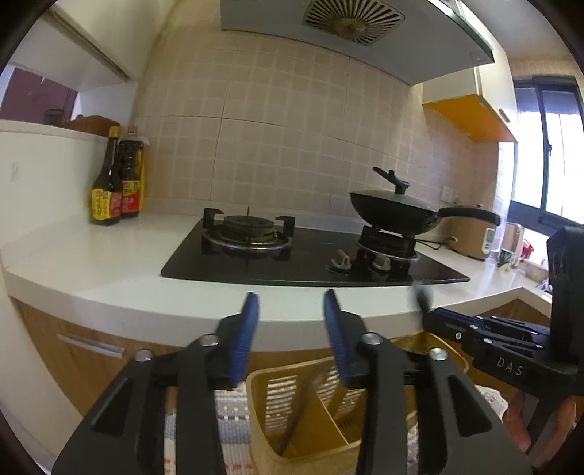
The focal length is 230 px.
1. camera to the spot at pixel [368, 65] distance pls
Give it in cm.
71.6 cm.
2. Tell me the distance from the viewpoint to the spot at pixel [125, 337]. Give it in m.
About 0.209 m from the camera.
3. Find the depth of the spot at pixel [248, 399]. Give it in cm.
Its depth is about 11.5 cm.
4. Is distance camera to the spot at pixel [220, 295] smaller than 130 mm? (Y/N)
N
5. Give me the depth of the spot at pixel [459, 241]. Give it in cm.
Its depth is about 87.1 cm.
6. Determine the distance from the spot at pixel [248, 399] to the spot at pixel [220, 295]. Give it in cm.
~18.1 cm
